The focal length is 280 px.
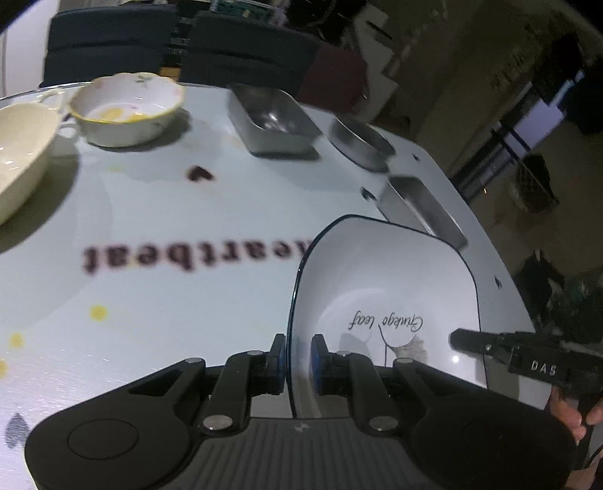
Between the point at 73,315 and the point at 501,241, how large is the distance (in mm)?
2369

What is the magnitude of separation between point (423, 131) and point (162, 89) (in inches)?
112.91

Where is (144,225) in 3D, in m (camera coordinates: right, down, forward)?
(-0.133, -0.042, 0.211)

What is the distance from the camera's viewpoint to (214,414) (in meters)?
0.06

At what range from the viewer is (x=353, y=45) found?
1.46 meters

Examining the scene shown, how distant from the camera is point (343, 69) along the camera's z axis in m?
1.49

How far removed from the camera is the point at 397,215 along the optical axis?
34.8 cm

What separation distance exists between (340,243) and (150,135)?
244 mm

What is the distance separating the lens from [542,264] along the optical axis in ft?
4.07

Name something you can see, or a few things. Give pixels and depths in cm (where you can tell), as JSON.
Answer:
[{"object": "cream dish", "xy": [19, 151]}, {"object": "white table", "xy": [170, 211], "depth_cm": 23.0}, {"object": "white square bowl", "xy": [384, 287], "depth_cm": 20.7}, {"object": "floral bowl", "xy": [126, 109], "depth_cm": 26.5}]

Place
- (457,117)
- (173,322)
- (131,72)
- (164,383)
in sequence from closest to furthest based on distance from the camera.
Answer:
(164,383), (173,322), (131,72), (457,117)

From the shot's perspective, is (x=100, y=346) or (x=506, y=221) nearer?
(x=100, y=346)

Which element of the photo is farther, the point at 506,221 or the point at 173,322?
the point at 506,221

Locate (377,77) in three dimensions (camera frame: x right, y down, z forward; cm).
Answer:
(60.1, -155.5, 176.4)

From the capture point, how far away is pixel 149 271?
19.4 cm

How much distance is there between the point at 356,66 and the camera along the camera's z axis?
1507 mm

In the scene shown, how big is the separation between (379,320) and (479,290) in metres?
0.31

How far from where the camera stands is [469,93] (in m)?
1.85
